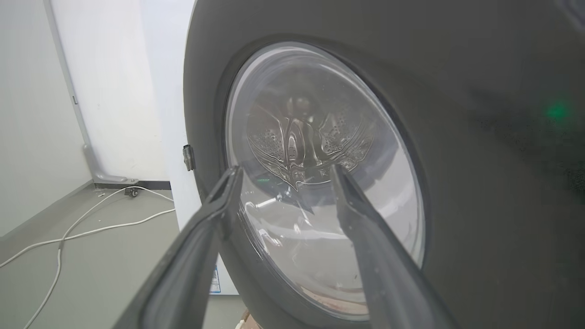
3D distance between point 170,221 and point 118,117 - 54.0 cm
point 138,99 depth from viewpoint - 97.9 cm
point 138,99 ↔ point 106,31 distance - 28.1 cm
point 136,230 depth - 89.1 cm
